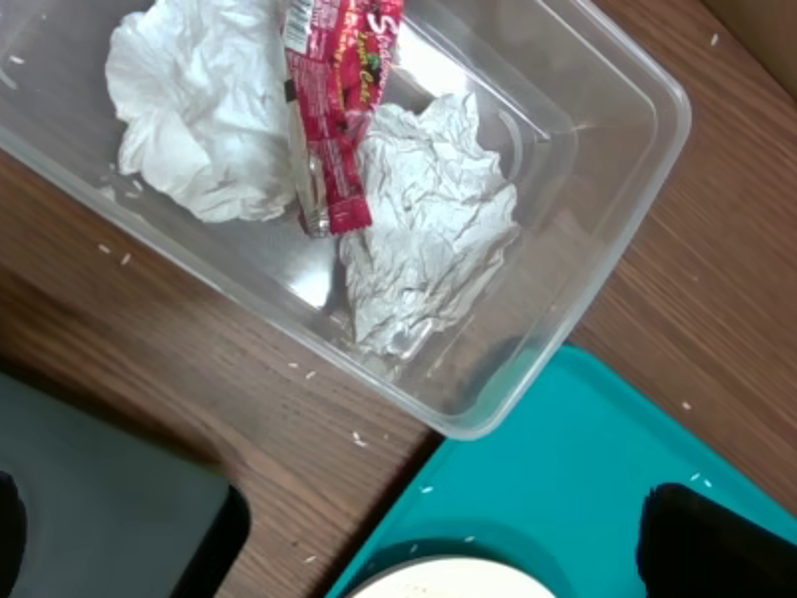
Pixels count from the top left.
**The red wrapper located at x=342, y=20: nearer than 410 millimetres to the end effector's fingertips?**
yes

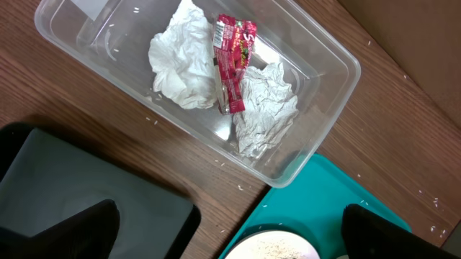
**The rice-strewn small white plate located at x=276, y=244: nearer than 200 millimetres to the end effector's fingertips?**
no

